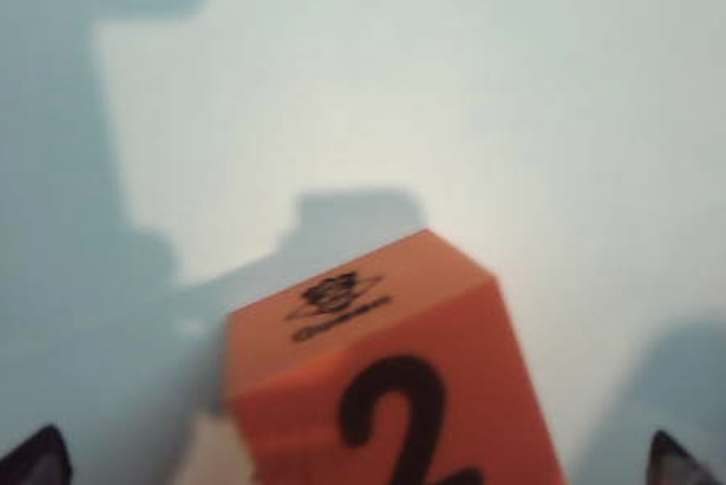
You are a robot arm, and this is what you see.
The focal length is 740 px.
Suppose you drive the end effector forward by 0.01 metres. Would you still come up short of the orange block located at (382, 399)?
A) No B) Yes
B
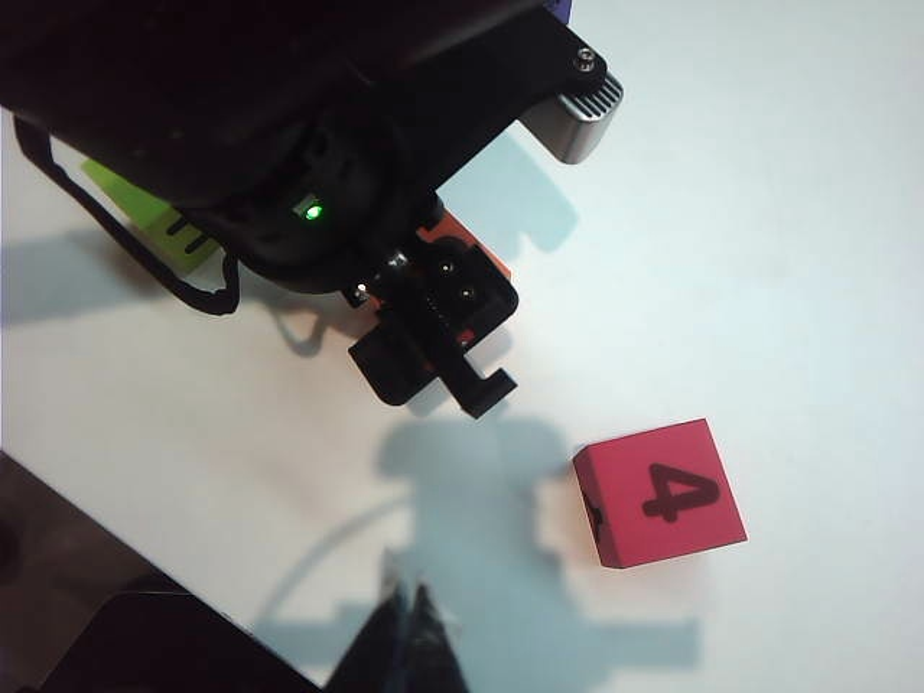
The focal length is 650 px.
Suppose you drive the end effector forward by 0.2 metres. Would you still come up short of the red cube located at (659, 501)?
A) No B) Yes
A
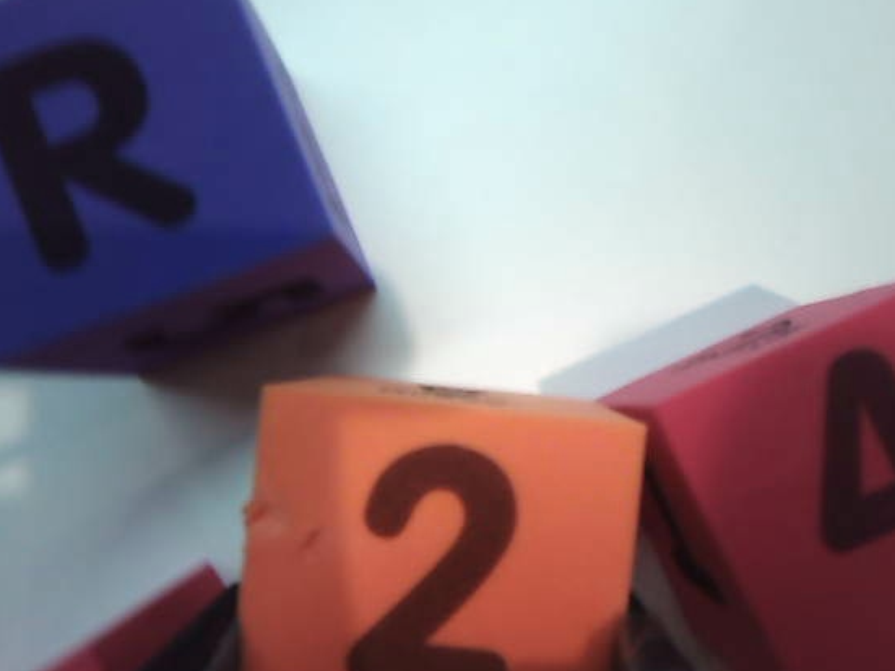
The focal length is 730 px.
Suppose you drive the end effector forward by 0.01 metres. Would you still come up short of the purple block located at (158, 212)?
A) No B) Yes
B
